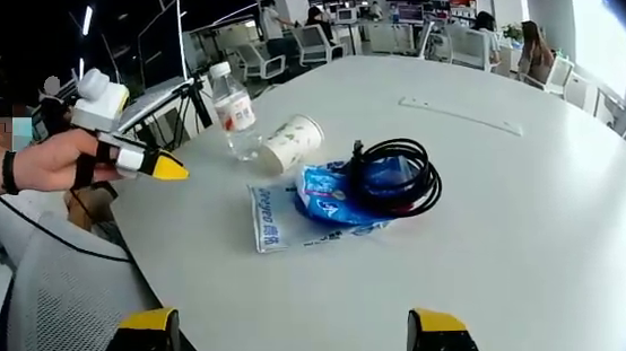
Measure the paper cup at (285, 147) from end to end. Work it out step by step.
Actual size ≈ 9.7 cm
Edge pixels: (265, 163), (317, 123)
Size in pixels = √((317 - 265)² + (163 - 123)²) = 66 px
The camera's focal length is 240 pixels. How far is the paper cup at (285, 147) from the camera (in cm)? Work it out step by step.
Distance from the camera = focal length × actual size / size in pixels = 240 × 9.7 / 66 = 35.3 cm
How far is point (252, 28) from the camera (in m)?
4.001
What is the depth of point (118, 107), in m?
0.217
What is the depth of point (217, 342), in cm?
18.8
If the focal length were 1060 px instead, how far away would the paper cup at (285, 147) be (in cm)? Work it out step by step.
Distance from the camera = focal length × actual size / size in pixels = 1060 × 9.7 / 66 = 155.8 cm
